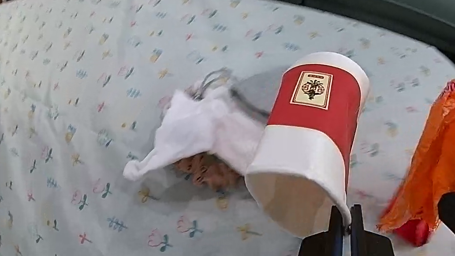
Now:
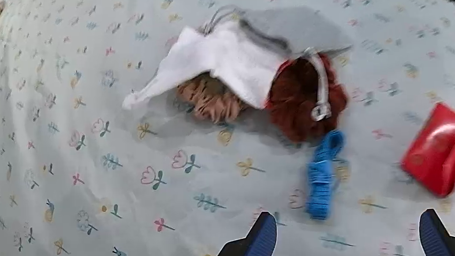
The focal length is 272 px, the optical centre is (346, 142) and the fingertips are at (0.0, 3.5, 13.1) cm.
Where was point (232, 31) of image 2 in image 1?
[223, 100]
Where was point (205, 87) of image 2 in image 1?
[201, 159]
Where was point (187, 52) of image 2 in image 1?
[183, 129]
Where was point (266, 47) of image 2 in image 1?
[258, 119]
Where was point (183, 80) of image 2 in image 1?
[182, 157]
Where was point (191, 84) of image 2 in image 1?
[189, 158]
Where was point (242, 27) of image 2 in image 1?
[233, 97]
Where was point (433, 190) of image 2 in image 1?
[410, 241]
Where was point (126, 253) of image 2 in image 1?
out of view
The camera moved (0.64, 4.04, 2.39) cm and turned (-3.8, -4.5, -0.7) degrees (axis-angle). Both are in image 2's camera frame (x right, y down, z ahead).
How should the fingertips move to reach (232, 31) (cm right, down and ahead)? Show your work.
Same point in image 1: (223, 100)
Lens distortion: too large to triangulate
Depth by eye ≈ 20.1 cm
Right of the camera ≈ -9.6 cm
Down from the camera ≈ -9.3 cm
From the fingertips = (right, down, depth) - fingertips = (-9.6, -9.3, 20.1) - (0.0, 3.5, 13.1) = (-9.6, -12.8, 7.0) cm
Would the fingertips close on that exact spot? no
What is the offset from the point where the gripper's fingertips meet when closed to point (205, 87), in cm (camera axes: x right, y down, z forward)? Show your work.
Same point in image 1: (201, 159)
Lens distortion: too large to triangulate
Depth by eye ≈ 19.0 cm
Right of the camera ≈ -11.1 cm
Down from the camera ≈ -4.3 cm
From the fingertips = (right, down, depth) - fingertips = (-11.1, -4.3, 19.0) - (0.0, 3.5, 13.1) = (-11.1, -7.8, 5.9) cm
Would the fingertips close on that exact spot? no
